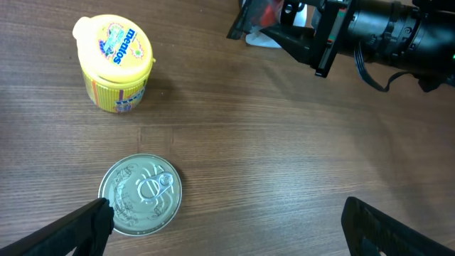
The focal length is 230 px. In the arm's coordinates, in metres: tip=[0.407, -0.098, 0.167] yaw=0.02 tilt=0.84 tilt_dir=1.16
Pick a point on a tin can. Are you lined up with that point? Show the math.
Tin can: pixel (139, 195)
Going straight down, the gripper lands at: (163, 201)
Error right in the image ≈ -0.023 m
Error up in the image ≈ 0.005 m
Image right, in the arm's axes = (cos(yaw), sin(yaw)) = (cos(0.02), sin(0.02)) = (1.000, 0.020)
Image up, in the arm's axes = (-sin(yaw), cos(yaw)) = (-0.020, 1.000)
Move = error right · image right + error up · image up = -0.023 · (1.000, 0.020) + 0.005 · (-0.020, 1.000) = (-0.023, 0.005) m
New position = tip + move = (0.407, -0.098) + (-0.023, 0.005) = (0.384, -0.093) m
Length of the move = √((-0.023)² + 0.005²) = 0.024 m
Lined up (within 0.02 m)? 0.024 ≥ 0.02, so no
